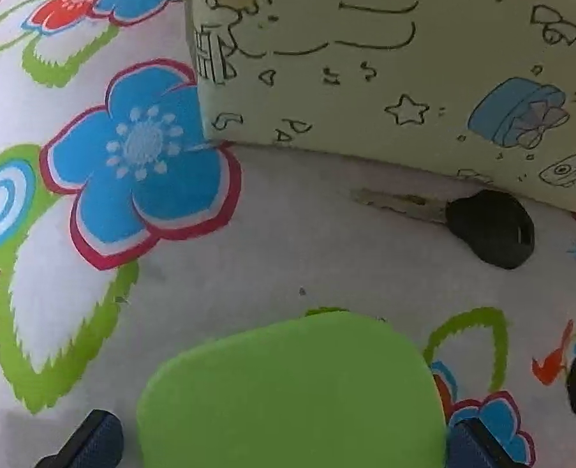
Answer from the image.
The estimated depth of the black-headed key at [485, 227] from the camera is 0.132 meters.
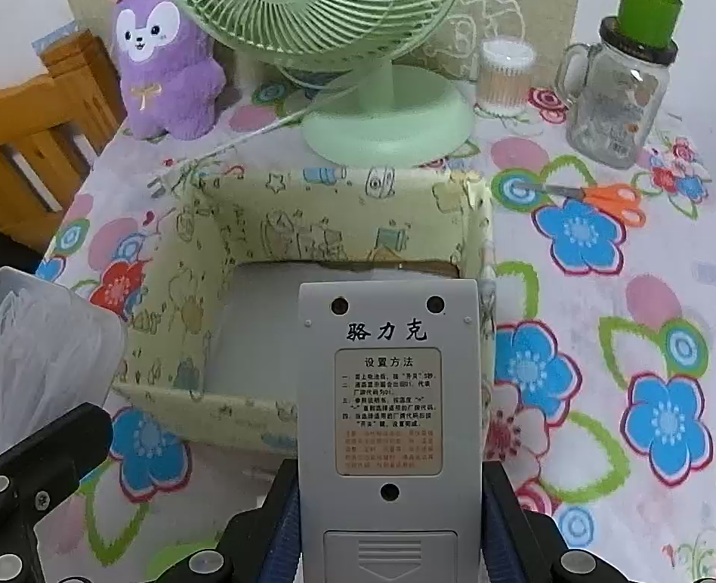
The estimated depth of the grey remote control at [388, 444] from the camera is 0.100 meters.
